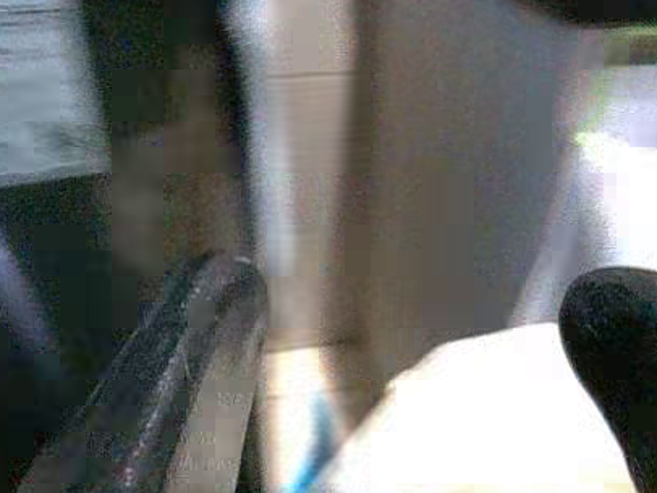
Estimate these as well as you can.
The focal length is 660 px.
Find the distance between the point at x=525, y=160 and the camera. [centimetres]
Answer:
The camera is 49.9 cm from the point at x=525, y=160.
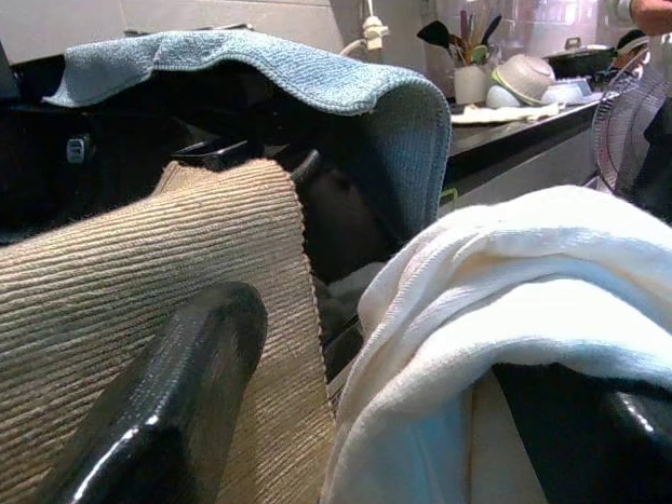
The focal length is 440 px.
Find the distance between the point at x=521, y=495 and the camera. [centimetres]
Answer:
The camera is 8.4 cm from the point at x=521, y=495.
